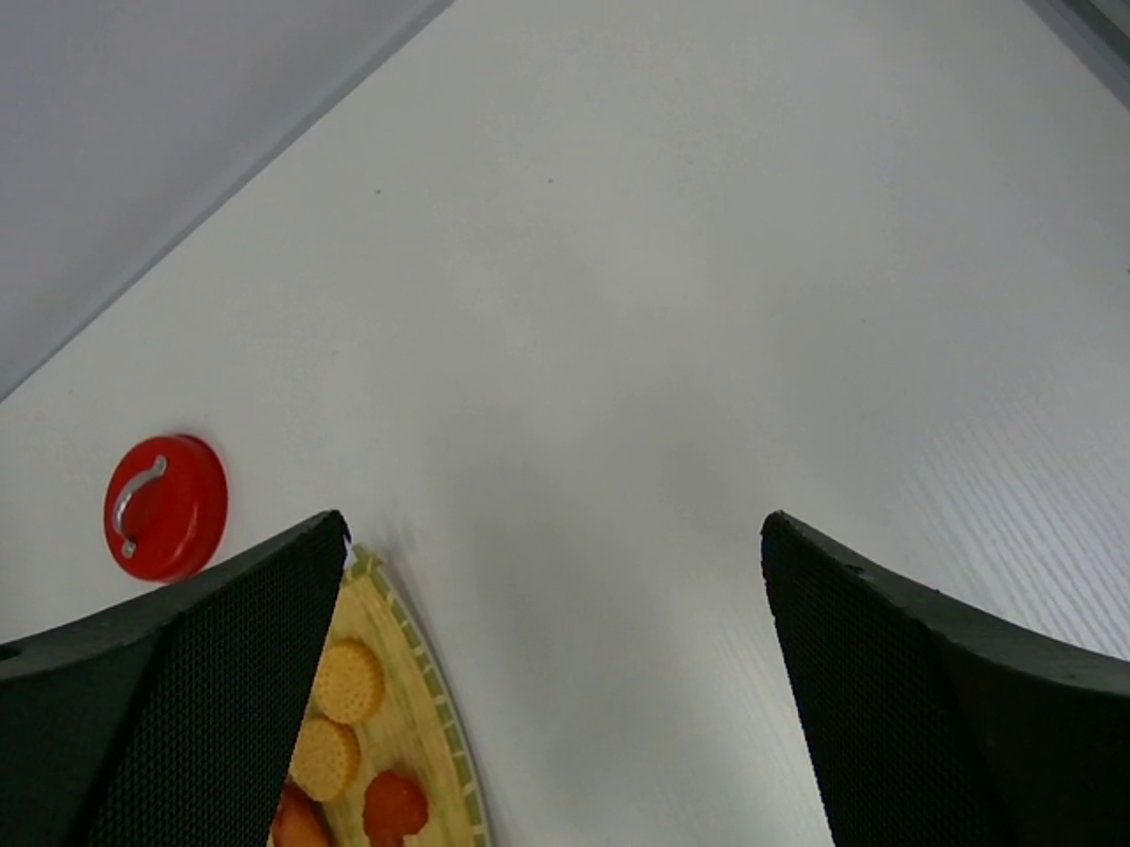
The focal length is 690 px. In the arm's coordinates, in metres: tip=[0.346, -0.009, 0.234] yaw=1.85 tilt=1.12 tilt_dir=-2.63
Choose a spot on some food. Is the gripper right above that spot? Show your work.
Food: pixel (327, 754)
Spot straight below the gripper: (738, 549)
Offset right in the image ≈ -0.244 m
Offset up in the image ≈ -0.121 m
Image right, in the arm's axes = (cos(yaw), sin(yaw)) = (cos(1.85), sin(1.85)) = (-0.276, 0.961)
Image up, in the arm's axes = (-sin(yaw), cos(yaw)) = (-0.961, -0.276)
Move = offset right × image right + offset up × image up = -0.244 × (-0.276, 0.961) + (-0.121) × (-0.961, -0.276) = (0.184, -0.201) m
New position = tip + move = (0.346, -0.009) + (0.184, -0.201) = (0.530, -0.210) m
Length of the move = √(0.184² + (-0.201)²) = 0.273 m
Lined up (within 0.02 m)? 0.273 ≥ 0.02, so no
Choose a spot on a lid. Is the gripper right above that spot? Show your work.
Lid: pixel (166, 494)
Spot straight below the gripper: (738, 549)
Offset right in the image ≈ -0.391 m
Offset up in the image ≈ 0.038 m
Image right, in the arm's axes = (cos(yaw), sin(yaw)) = (cos(1.85), sin(1.85)) = (-0.276, 0.961)
Image up, in the arm's axes = (-sin(yaw), cos(yaw)) = (-0.961, -0.276)
Move = offset right × image right + offset up × image up = -0.391 × (-0.276, 0.961) + 0.038 × (-0.961, -0.276) = (0.071, -0.386) m
New position = tip + move = (0.346, -0.009) + (0.071, -0.386) = (0.417, -0.395) m
Length of the move = √(0.071² + (-0.386)²) = 0.392 m
Lined up (within 0.02 m)? 0.392 ≥ 0.02, so no
